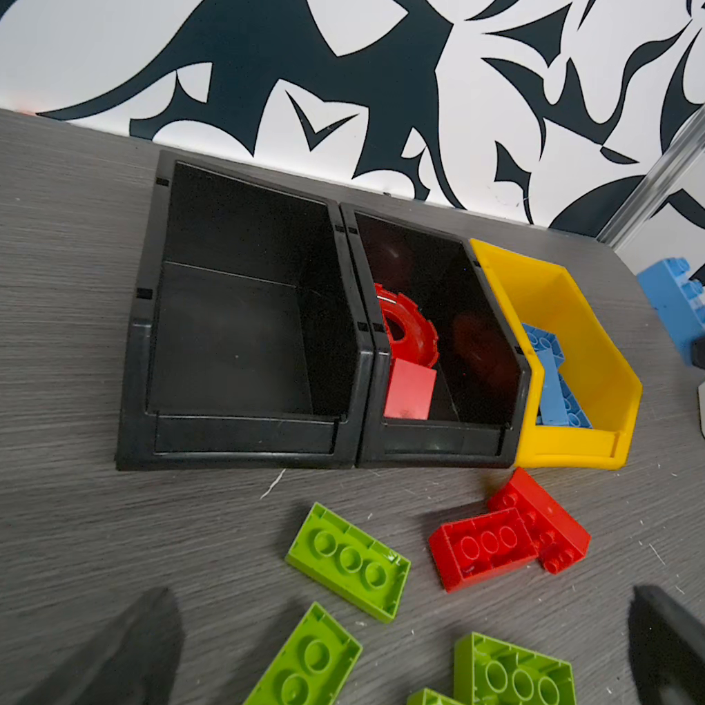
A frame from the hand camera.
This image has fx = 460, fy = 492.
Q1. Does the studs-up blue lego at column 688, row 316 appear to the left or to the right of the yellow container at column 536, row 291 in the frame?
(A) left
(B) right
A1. B

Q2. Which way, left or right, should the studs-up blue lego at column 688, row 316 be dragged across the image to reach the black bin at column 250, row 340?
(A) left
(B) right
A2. A

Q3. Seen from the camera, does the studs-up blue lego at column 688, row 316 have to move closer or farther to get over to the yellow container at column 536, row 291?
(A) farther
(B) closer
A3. A

